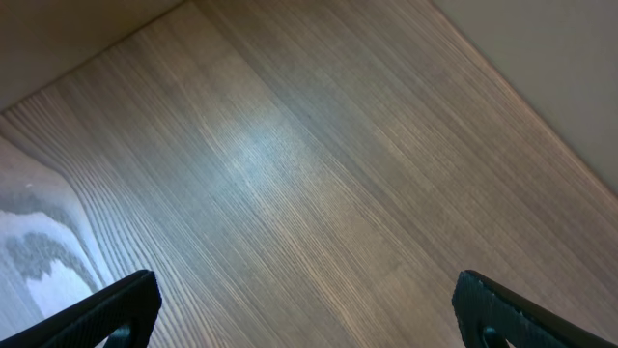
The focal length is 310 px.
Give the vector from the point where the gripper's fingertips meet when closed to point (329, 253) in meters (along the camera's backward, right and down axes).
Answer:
(-0.291, 0.025, 0.063)

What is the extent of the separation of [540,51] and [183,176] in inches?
18.71

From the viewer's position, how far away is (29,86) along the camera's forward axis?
0.410m

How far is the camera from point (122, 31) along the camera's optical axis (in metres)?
0.431

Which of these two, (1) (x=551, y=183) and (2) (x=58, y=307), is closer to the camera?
(2) (x=58, y=307)

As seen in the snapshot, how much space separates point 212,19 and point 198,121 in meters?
0.158

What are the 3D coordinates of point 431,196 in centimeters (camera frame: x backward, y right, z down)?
(-40.6, 15.7, 2.8)

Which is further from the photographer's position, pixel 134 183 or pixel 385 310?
pixel 134 183

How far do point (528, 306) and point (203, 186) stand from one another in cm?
38.0

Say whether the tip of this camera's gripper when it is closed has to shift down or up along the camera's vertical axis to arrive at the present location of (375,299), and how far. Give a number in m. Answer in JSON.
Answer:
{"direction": "down", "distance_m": 0.116}

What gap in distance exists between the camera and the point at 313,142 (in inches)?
16.42

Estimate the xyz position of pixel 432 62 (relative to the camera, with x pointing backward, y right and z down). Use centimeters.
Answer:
(-45.0, 17.6, -16.2)

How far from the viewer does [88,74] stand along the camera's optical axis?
1.408ft

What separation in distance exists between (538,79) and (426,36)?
16.0 cm

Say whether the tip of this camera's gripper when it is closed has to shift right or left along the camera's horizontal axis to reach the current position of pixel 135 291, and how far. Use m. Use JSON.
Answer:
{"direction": "left", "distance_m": 0.045}

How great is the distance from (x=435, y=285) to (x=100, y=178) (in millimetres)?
443

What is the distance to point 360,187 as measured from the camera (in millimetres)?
406

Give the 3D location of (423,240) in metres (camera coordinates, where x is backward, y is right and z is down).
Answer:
(-0.393, 0.142, 0.082)

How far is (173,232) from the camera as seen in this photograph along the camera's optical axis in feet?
1.270

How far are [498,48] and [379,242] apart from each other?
12.43 inches

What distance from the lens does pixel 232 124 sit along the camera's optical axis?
0.420 metres

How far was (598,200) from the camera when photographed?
1.347ft

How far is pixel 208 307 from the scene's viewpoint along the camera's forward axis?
0.369m

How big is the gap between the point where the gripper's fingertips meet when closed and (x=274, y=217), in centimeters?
30.3

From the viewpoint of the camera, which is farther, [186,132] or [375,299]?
[186,132]
